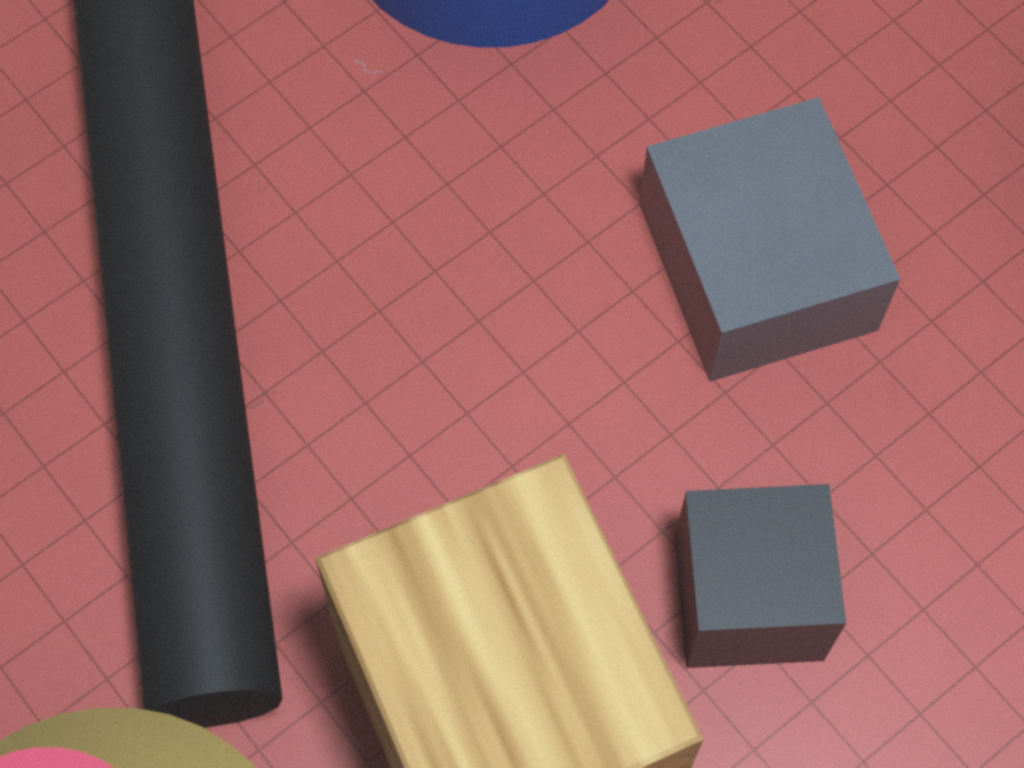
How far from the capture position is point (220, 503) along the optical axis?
1.190 feet

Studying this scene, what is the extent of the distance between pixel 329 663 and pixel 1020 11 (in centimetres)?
20.7

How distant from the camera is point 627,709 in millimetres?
315

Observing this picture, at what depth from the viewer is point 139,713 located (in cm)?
28.0

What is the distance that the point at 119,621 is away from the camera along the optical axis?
1.242ft

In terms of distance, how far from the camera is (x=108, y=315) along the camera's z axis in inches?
15.06

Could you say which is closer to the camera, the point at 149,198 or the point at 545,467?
the point at 545,467

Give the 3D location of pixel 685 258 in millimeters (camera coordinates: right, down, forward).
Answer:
(34, -25, 387)

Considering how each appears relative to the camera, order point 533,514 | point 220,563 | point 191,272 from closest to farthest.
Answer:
point 533,514 → point 220,563 → point 191,272

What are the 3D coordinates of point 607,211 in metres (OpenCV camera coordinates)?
(0.020, -0.036, 0.413)

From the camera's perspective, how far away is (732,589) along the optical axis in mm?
354

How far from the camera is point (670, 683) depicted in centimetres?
31.7

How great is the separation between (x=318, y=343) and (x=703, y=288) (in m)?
0.080

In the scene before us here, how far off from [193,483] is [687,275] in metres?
0.105

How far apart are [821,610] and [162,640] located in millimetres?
118

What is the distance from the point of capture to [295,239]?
41.0cm

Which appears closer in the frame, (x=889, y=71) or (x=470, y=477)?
(x=470, y=477)
